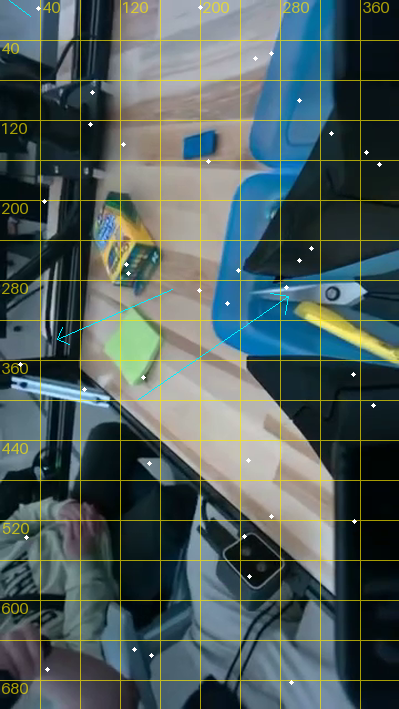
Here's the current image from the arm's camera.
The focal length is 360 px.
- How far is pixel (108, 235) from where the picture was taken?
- Around 45.4 centimetres.
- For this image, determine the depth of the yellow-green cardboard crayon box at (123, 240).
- Around 42.9 centimetres.
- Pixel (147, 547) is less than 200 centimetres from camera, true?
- Yes.
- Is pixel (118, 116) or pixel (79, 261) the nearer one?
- Pixel (118, 116).
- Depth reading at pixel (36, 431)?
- Around 298.4 centimetres.
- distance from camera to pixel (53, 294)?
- Around 63.2 centimetres.
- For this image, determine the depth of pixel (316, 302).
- Around 27.9 centimetres.
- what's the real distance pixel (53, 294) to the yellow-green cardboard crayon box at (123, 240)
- Around 26.5 centimetres.
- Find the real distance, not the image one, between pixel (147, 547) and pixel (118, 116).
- Around 101.4 centimetres.
